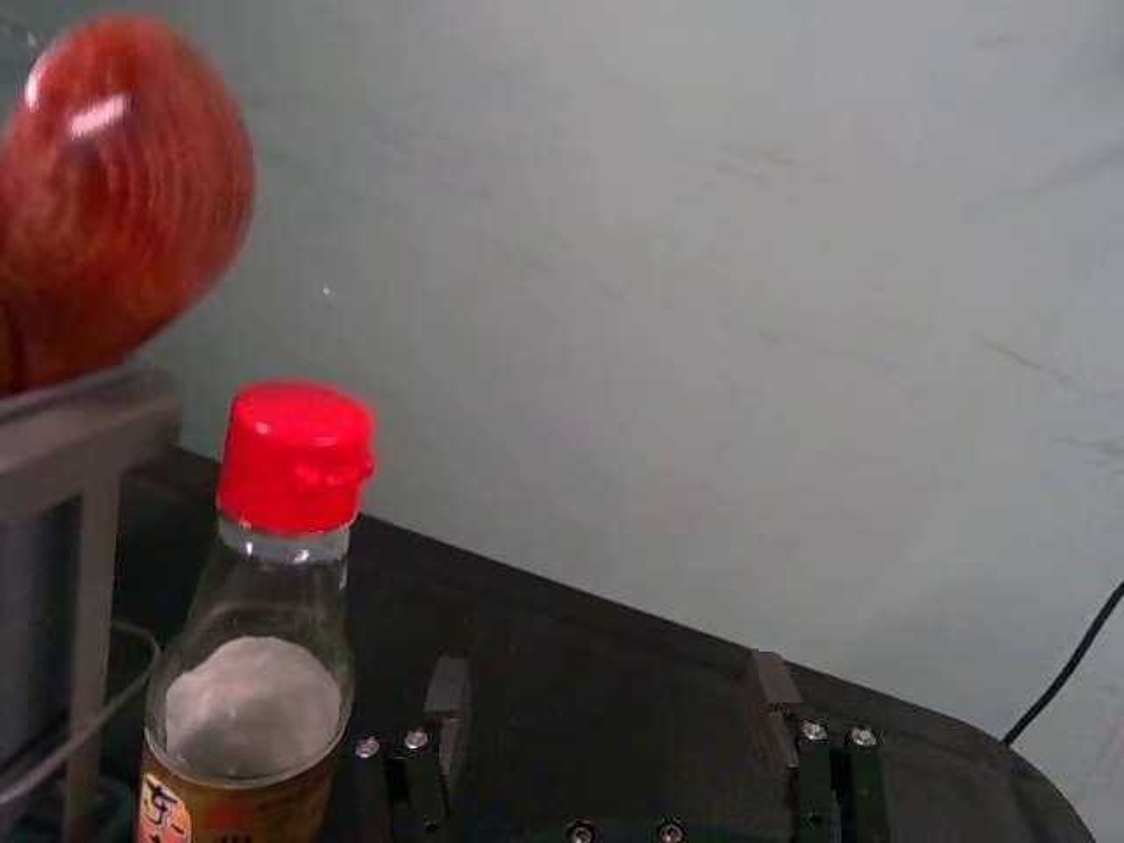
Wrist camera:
**Is the breadth of the red cap at [299, 461] smaller than 0.05m? Format: JSON**
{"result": true}

**distance camera the red cap at [299, 461]
Report lengths in m. Format: JSON**
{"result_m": 0.134}

